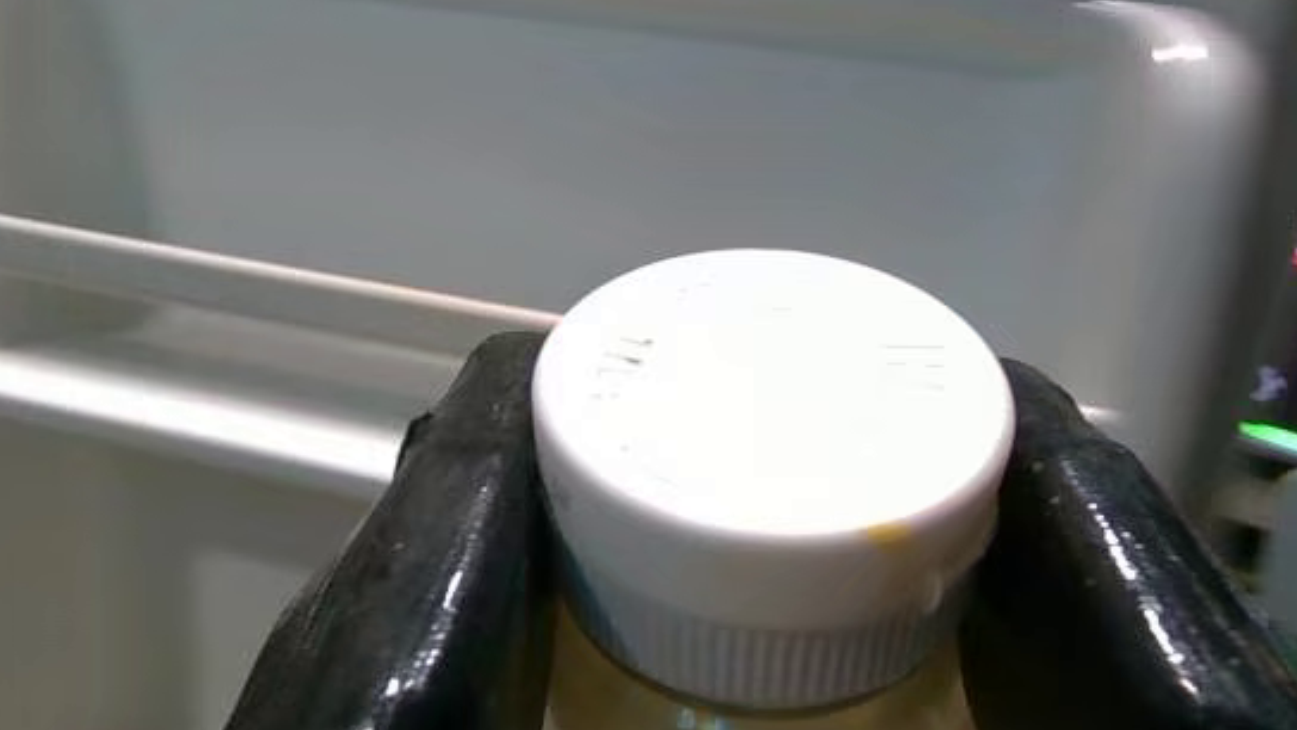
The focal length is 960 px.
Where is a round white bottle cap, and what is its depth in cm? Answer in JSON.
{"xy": [776, 428], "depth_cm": 6.9}
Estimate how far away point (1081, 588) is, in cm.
6.2
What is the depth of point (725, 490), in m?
0.063
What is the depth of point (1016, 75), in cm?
23.8
